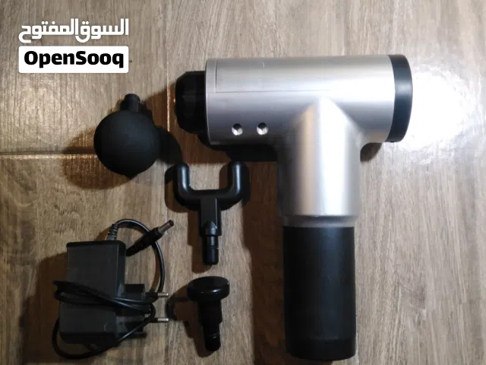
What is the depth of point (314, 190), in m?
0.332
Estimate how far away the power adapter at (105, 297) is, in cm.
37.1
